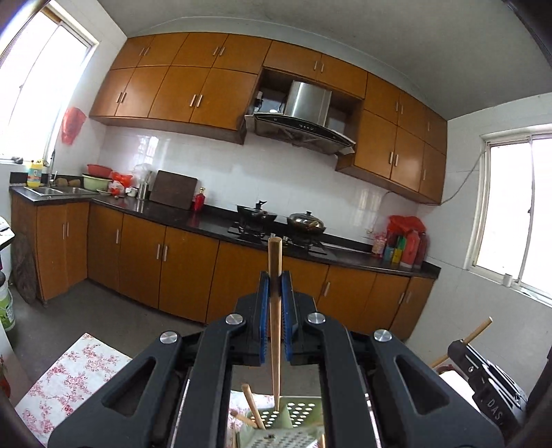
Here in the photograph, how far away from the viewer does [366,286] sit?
1.427m

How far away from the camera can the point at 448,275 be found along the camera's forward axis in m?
1.371

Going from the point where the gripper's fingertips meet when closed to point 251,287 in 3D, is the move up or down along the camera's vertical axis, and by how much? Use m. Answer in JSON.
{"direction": "down", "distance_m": 0.384}

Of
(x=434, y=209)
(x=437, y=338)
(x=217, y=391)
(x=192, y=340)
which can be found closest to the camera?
(x=217, y=391)

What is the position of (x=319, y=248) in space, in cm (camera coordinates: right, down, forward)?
(33.2, 18.4, 158.9)

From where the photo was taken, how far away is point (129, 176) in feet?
5.344

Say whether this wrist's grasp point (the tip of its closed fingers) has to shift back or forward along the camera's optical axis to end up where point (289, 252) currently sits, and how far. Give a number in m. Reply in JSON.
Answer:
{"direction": "forward", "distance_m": 1.218}

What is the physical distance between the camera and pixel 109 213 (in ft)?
3.903

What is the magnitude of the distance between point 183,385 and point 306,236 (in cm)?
154.0

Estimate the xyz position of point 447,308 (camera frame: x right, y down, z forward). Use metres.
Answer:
(1.467, 0.719, 1.263)

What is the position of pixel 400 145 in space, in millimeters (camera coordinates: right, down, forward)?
(1083, -685, 1529)

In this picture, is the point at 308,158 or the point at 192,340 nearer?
the point at 192,340

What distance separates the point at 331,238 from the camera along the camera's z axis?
1929mm

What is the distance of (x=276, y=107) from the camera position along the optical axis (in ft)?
5.688

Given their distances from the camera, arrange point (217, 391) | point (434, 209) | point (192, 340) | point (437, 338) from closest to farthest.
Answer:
point (217, 391)
point (192, 340)
point (437, 338)
point (434, 209)

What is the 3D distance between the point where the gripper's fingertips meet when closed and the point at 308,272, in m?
1.292

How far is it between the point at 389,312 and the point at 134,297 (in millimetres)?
2040

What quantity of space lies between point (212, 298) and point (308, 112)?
154.2 cm

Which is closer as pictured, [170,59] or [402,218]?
[170,59]

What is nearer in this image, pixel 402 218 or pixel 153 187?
pixel 153 187

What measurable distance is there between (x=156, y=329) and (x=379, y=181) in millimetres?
2129

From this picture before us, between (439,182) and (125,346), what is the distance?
9.390 feet

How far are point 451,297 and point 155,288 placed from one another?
234.7 cm

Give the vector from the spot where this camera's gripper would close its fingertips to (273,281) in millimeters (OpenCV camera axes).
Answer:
(-1, -2, -11)

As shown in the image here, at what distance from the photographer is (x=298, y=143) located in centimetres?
173.5

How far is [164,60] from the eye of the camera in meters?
1.248

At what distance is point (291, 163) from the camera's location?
1.829 meters
